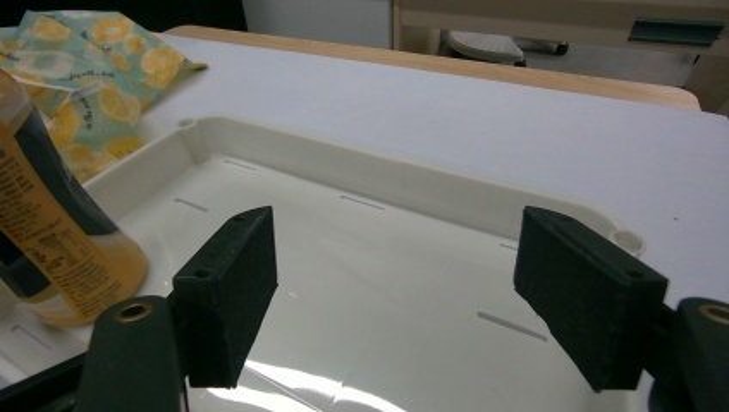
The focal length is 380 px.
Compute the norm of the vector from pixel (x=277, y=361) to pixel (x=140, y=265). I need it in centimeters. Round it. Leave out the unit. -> 11
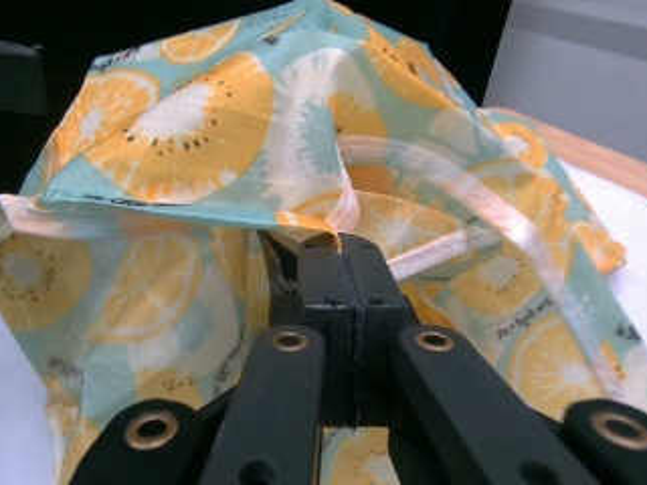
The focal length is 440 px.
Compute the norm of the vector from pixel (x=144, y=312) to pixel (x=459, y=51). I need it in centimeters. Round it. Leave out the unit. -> 146
